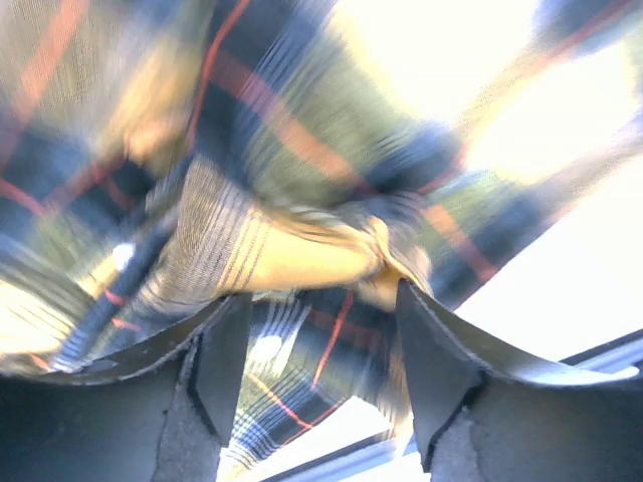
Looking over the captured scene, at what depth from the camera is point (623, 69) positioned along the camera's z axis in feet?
0.560

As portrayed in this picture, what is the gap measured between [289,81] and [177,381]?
10.8cm

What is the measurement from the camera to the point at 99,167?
0.520ft

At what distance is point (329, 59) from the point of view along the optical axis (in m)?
0.140

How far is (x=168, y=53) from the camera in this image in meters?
0.139

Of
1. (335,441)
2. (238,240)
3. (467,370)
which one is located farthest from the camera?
(335,441)

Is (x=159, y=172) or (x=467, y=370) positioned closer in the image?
(x=467, y=370)

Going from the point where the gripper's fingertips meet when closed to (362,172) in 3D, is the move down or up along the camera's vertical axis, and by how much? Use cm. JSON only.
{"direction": "up", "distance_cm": 4.8}

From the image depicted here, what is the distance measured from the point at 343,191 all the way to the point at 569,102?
0.362 ft

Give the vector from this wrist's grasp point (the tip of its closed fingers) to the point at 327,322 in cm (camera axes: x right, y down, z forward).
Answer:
(0.2, 2.2, 4.7)

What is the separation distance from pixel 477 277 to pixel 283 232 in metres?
0.124

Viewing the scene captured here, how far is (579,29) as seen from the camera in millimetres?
156

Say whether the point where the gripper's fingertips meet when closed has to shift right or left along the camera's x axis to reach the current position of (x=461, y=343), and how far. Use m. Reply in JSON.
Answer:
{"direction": "right", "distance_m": 0.032}

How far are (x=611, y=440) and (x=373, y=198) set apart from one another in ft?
0.456

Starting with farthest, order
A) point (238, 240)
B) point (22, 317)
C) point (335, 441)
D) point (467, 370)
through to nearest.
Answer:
point (335, 441)
point (22, 317)
point (238, 240)
point (467, 370)

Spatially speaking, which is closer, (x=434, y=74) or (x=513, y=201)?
(x=434, y=74)

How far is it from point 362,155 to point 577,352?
0.228m

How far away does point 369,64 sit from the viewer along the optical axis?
0.144m

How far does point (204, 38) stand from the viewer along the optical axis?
0.443 feet

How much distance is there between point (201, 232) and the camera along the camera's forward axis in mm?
130

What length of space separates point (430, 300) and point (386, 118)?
0.077 metres

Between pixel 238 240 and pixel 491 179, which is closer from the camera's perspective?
pixel 238 240

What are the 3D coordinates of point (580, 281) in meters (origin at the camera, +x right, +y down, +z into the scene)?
(0.159, 0.025, 0.244)

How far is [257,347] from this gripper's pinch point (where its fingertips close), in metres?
0.061

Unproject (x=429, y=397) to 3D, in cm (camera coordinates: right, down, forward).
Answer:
(2.6, 4.0, 10.0)

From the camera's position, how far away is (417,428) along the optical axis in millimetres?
113

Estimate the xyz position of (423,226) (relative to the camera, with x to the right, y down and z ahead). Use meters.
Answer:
(0.045, -0.007, 0.184)
